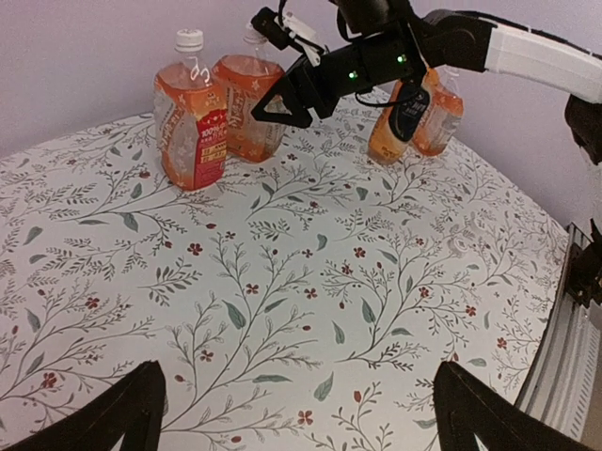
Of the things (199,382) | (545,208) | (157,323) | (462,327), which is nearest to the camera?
(199,382)

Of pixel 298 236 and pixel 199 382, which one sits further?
pixel 298 236

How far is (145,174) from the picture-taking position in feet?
1.333

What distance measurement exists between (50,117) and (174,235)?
338 mm

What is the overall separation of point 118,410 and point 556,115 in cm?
89.6

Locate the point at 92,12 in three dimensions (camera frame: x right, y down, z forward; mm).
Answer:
(-315, -321, 349)

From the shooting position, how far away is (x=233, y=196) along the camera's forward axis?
0.414 metres

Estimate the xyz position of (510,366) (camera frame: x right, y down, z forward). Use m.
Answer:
(0.264, 0.181, 0.312)

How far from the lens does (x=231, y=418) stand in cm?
22.9

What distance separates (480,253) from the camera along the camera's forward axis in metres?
0.447

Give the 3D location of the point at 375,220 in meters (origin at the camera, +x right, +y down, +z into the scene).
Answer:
(0.109, -0.002, 0.443)

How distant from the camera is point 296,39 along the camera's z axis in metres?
0.323

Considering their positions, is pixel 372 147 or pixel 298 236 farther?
pixel 372 147

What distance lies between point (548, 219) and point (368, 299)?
0.576 metres

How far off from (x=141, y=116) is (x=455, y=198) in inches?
23.09

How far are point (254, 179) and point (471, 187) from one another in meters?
0.437

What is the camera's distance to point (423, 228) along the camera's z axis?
0.456 meters

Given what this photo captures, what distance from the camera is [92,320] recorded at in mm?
254

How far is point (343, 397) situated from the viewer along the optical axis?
0.262 m

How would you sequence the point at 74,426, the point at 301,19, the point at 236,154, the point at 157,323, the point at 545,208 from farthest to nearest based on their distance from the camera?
the point at 545,208 > the point at 301,19 > the point at 236,154 > the point at 157,323 > the point at 74,426

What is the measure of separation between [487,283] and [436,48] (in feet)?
1.069

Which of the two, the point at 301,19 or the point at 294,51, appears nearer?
the point at 301,19

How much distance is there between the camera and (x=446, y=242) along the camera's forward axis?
0.446 meters
